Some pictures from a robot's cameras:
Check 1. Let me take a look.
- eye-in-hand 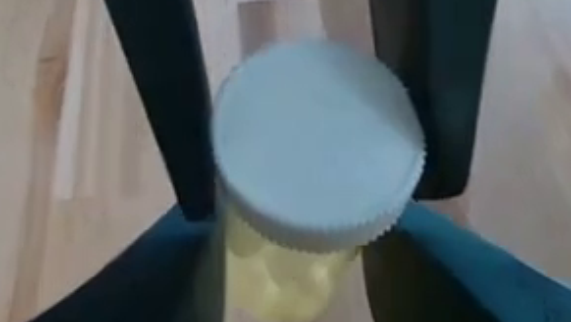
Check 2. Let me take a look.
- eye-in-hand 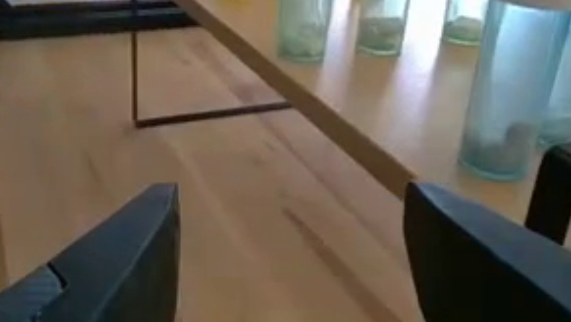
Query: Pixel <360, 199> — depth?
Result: 47.4 cm
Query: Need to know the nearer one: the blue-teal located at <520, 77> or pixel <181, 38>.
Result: the blue-teal located at <520, 77>
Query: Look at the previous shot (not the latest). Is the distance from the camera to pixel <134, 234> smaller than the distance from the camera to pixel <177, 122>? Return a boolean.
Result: false
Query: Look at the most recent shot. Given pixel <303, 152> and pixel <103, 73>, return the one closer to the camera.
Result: pixel <303, 152>
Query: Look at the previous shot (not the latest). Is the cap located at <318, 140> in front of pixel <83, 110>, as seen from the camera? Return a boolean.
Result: true
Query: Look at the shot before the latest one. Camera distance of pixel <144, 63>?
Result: 8.6 cm
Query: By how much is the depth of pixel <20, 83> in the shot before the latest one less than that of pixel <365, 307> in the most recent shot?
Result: 6.8 cm
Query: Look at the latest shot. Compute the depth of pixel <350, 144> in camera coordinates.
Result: 23.5 cm
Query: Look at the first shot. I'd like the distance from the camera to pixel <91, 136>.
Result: 29.2 cm
